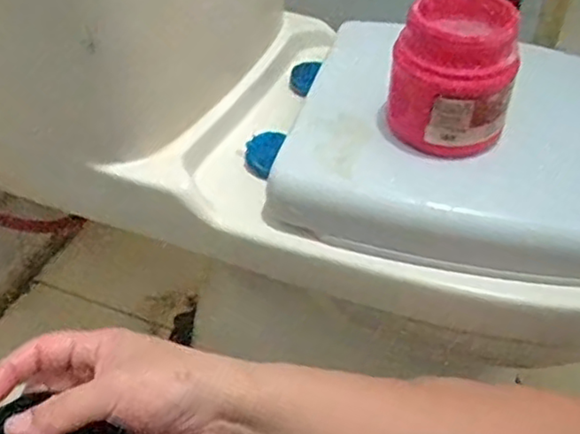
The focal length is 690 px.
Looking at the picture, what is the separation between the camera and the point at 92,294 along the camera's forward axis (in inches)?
42.49

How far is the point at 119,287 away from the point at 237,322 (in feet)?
0.825

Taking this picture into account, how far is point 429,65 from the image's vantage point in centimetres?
53.0

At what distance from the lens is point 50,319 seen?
1.053 metres

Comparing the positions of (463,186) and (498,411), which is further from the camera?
(463,186)

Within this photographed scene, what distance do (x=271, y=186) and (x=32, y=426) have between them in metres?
0.318

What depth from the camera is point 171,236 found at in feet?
2.127

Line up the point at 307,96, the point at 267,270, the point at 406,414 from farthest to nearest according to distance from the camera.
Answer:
the point at 307,96, the point at 267,270, the point at 406,414

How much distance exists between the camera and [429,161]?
22.85 inches

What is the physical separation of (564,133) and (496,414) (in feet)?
1.043

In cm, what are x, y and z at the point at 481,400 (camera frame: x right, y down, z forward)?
(10.1, 9.7, 36.3)

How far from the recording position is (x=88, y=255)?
41.95 inches

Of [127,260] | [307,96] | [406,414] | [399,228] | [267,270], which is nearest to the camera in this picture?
[406,414]

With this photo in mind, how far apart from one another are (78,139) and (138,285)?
50.2cm

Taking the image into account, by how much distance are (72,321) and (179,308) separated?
0.168m

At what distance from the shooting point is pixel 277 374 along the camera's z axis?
14.11 inches

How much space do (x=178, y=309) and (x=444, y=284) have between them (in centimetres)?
58.8

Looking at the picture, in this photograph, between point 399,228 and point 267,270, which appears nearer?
point 399,228

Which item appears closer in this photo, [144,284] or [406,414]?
[406,414]

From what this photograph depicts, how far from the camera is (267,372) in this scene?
1.177 ft

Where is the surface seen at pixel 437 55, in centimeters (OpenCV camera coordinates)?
(11.2, -12.3, 52.6)

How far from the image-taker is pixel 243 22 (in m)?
0.870

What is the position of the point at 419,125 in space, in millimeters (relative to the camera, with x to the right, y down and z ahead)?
(106, -75, 565)
